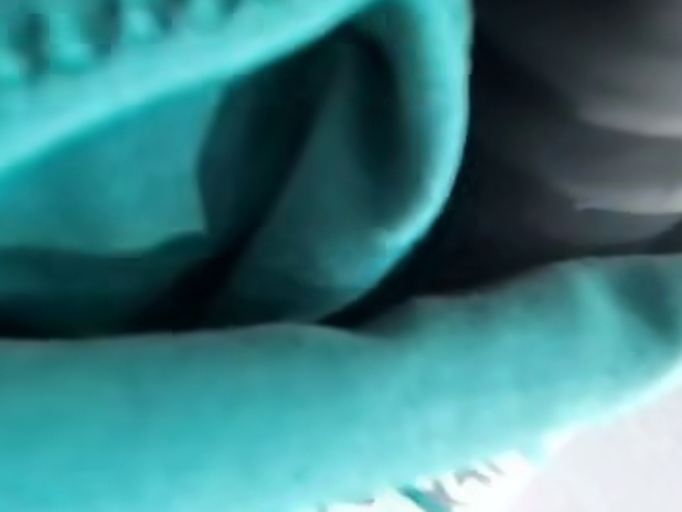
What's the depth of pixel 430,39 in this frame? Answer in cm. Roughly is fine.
5 cm.
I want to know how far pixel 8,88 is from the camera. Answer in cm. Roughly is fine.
5 cm.
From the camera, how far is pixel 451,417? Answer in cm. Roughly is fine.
7 cm.
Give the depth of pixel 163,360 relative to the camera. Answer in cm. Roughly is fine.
6 cm.
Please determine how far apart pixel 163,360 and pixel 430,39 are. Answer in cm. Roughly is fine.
4 cm.
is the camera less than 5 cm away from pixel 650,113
No.
